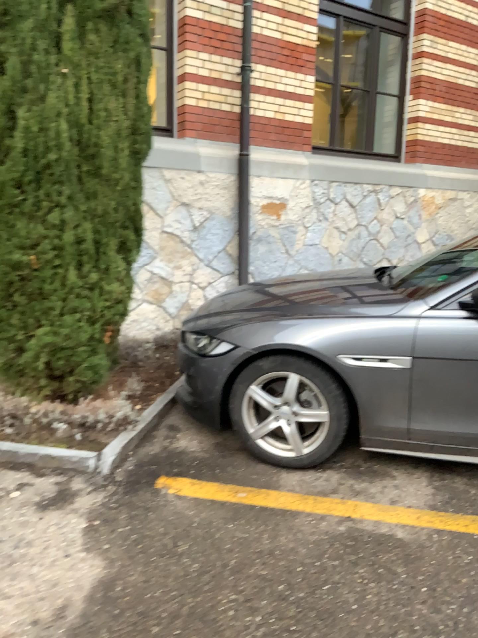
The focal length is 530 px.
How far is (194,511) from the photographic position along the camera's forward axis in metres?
2.47

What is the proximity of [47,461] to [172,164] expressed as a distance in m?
3.06

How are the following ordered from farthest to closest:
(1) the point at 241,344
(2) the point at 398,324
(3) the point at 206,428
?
1. (3) the point at 206,428
2. (1) the point at 241,344
3. (2) the point at 398,324

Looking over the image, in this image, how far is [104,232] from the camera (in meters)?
3.16

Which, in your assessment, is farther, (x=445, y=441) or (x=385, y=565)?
(x=445, y=441)

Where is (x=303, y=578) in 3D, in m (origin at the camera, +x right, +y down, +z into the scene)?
(0.25, 1.01, 2.03)

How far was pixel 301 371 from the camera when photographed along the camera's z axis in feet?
9.03

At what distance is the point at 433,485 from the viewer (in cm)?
267

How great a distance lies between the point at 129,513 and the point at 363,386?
4.18ft

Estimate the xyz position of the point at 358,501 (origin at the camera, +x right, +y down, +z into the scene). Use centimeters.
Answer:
(58, 91, 256)

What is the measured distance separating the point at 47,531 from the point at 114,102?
2.23 metres

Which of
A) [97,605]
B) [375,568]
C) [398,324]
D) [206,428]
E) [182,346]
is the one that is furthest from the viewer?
[206,428]

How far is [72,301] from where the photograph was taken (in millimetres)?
3021

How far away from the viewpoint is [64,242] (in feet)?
9.66

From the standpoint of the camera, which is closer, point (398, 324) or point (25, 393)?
point (398, 324)

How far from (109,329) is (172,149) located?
2.27 meters

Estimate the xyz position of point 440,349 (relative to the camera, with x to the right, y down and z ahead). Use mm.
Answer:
(962, 175, 2531)

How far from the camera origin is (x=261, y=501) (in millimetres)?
2551

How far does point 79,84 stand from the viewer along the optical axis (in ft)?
9.44

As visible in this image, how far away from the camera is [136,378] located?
3.70 meters

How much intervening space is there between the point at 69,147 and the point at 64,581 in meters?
2.12

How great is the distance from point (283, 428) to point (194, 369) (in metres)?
0.60

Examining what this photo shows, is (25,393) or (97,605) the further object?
(25,393)
